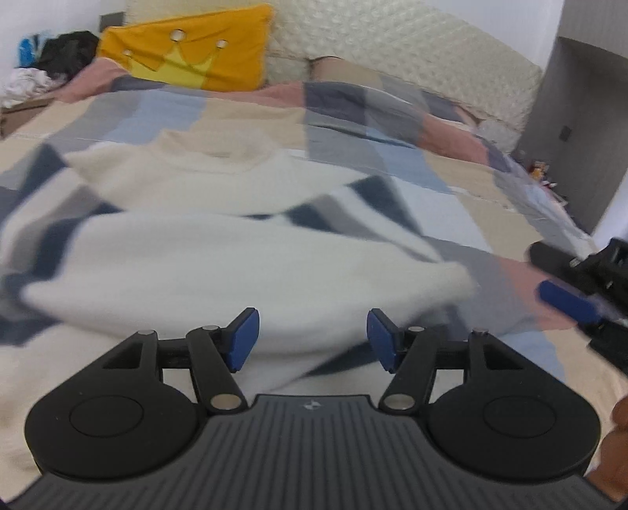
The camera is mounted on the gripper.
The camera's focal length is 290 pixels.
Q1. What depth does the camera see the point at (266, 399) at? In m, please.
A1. 0.061 meters from the camera.

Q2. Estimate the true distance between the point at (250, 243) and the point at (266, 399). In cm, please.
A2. I get 18.5 centimeters.

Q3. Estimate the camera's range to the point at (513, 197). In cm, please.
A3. It's roughly 68.9 centimeters from the lens.

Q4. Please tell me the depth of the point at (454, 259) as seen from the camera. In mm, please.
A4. It's 387 millimeters away.

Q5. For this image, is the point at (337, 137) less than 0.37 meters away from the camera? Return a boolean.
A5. False

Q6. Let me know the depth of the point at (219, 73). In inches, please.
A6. Maybe 29.5 inches.

